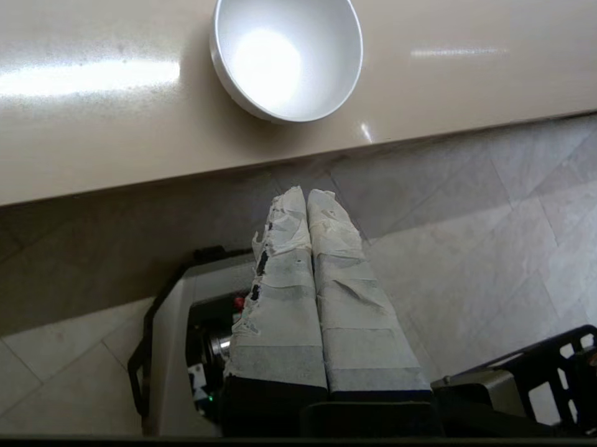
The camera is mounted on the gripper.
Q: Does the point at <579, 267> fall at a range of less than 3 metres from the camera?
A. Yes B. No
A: A
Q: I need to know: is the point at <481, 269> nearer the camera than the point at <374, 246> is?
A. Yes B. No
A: B
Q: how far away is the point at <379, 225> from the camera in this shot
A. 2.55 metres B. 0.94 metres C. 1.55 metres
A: C
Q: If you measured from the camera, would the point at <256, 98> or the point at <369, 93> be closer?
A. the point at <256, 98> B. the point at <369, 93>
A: A
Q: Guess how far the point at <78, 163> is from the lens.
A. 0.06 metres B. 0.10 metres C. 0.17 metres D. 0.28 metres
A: D
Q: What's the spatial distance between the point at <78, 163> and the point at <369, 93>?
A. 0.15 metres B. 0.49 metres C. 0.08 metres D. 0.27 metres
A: D
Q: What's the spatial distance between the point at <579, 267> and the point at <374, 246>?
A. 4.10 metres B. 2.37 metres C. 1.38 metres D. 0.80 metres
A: C
